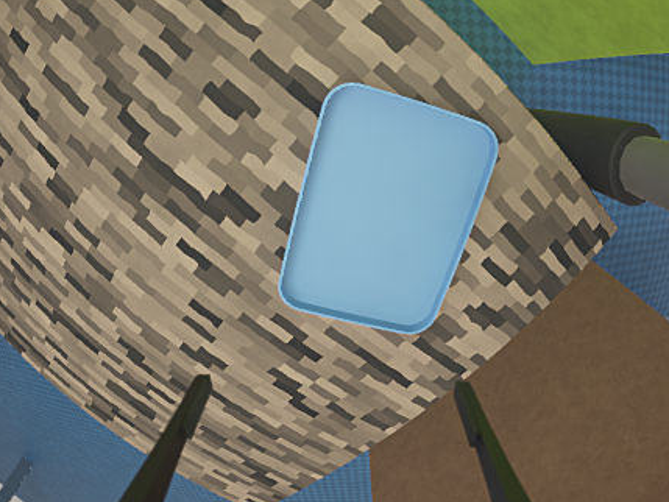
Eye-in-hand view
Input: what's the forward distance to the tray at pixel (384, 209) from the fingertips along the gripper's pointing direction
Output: Around 244mm
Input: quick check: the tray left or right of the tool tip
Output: Right
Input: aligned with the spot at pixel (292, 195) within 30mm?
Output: No
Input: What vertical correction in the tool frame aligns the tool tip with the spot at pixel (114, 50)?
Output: Up: 147mm
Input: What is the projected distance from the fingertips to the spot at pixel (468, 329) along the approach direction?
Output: Around 249mm
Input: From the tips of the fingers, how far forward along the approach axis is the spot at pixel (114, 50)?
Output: Around 243mm
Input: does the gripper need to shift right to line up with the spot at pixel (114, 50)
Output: No
